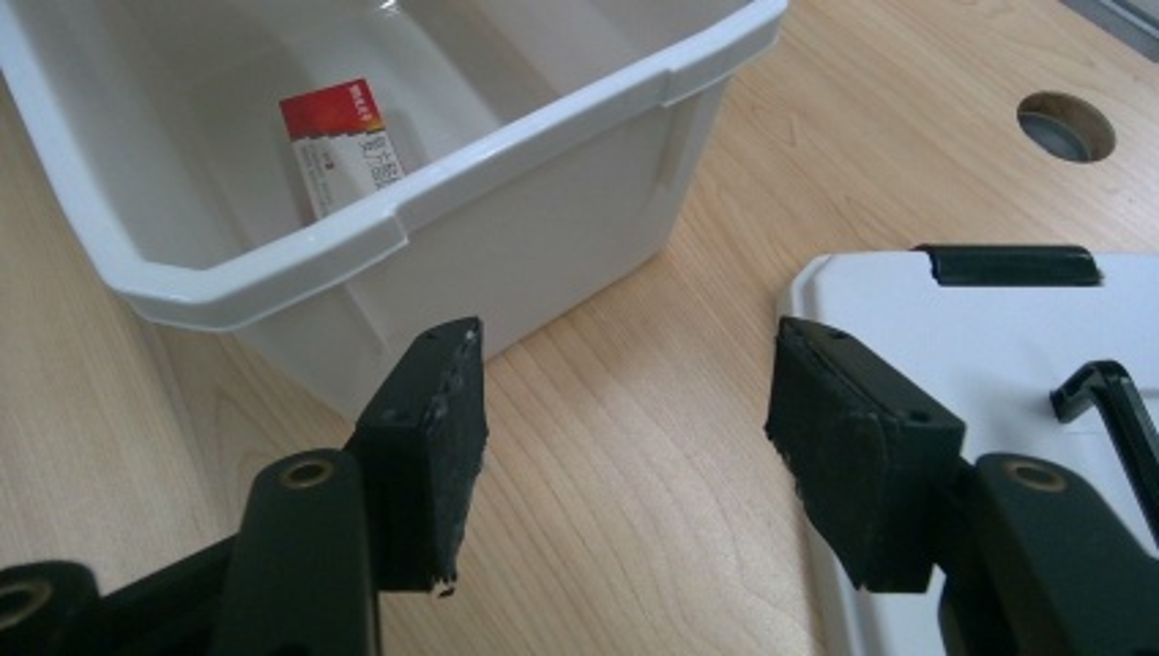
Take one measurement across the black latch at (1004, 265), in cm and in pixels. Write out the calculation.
Real span ≈ 6.9 cm
Opposite edges: (930, 265), (1094, 265)
Span in pixels = 1094 − 930 = 164 px
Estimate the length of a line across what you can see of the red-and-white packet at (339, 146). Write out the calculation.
Real span ≈ 3.8 cm
Opposite edges: (299, 160), (385, 131)
Span in pixels = √((385 − 299)² + (160 − 131)²) = 91 px
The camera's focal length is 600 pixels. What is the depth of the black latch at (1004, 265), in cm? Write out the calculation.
Depth = focal length × real span / span in pixels = 600 × 6.9 / 164 = 25.2 cm
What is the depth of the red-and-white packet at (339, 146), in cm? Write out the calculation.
Depth = focal length × real span / span in pixels = 600 × 3.8 / 91 = 25.1 cm
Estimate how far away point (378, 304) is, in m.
0.155
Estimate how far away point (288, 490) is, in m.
0.064
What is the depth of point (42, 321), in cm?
24.6
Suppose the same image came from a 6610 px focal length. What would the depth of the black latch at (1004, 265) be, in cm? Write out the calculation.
Depth = focal length × real span / span in pixels = 6610 × 6.9 / 164 = 278.1 cm
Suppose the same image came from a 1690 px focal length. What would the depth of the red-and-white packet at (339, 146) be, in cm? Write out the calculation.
Depth = focal length × real span / span in pixels = 1690 × 3.8 / 91 = 70.6 cm
